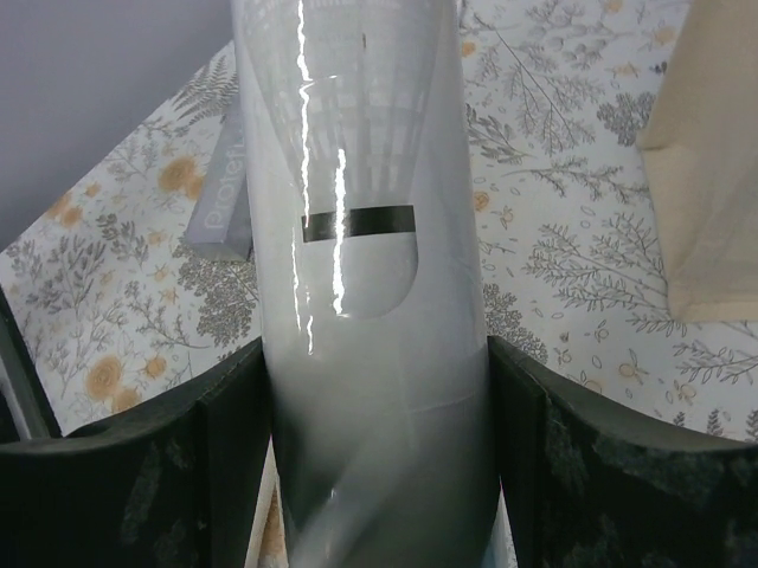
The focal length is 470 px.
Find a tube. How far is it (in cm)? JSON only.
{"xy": [351, 83], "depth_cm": 10.2}
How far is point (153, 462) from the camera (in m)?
0.068
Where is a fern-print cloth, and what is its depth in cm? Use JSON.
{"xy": [124, 316], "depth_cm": 43.3}
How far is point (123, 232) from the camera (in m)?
0.482
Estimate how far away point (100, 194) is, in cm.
52.0
